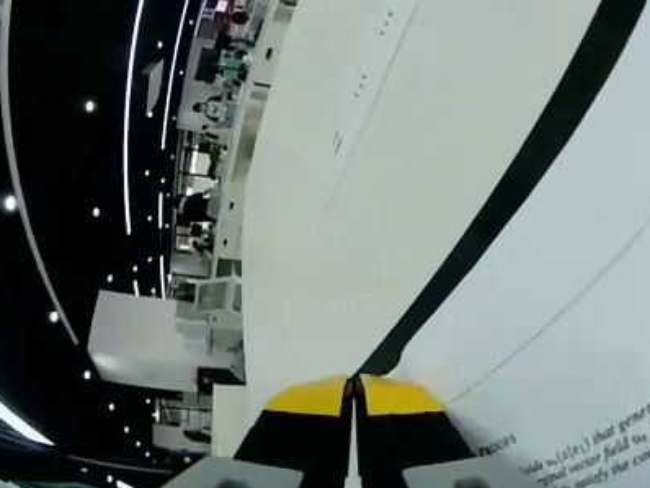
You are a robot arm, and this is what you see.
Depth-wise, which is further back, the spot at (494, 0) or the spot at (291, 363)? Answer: spot at (291, 363)
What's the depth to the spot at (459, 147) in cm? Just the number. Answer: 10.6
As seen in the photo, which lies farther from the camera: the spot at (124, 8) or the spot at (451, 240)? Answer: spot at (124, 8)
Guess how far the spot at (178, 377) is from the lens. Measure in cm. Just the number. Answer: 404.8
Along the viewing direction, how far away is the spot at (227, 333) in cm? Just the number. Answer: 372.6
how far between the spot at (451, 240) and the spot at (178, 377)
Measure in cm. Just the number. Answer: 476.5
